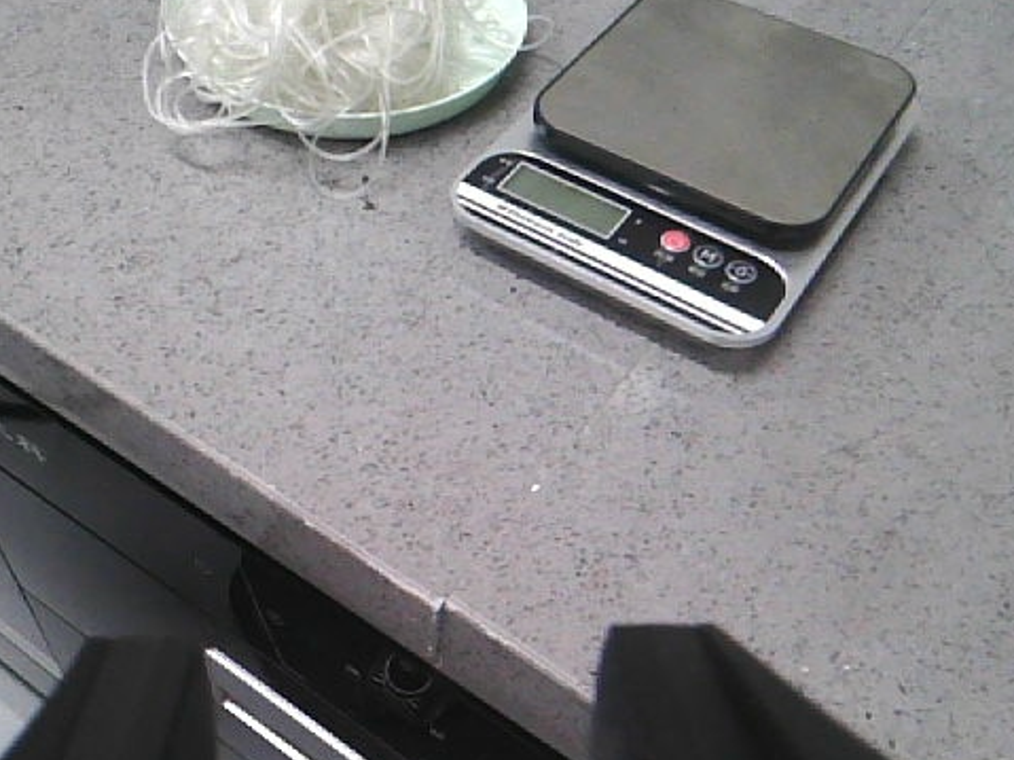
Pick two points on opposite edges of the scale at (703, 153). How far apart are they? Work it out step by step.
Actual span: about 14.1 cm
Edges: (556, 79), (844, 231)
Span in the image = sqrt((844 - 556)^2 + (231 - 79)^2) = 326 px
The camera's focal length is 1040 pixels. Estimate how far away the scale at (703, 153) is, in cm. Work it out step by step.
Distance = focal length * actual span / span in the image = 1040 * 14.1 / 326 = 45.0 cm
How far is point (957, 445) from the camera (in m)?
0.40
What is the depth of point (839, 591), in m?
0.36
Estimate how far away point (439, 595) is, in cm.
35.3
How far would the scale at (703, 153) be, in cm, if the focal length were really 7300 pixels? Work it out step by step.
Distance = focal length * actual span / span in the image = 7300 * 14.1 / 326 = 315.7 cm
